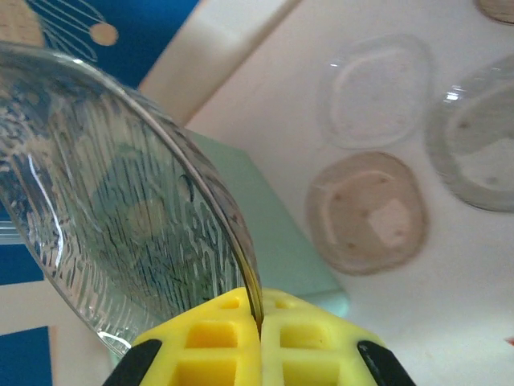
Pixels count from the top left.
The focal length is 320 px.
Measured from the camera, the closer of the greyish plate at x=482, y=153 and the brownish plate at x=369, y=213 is the greyish plate.
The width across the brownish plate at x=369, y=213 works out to 14.5 centimetres.
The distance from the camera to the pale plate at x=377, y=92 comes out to 39.8 centimetres.
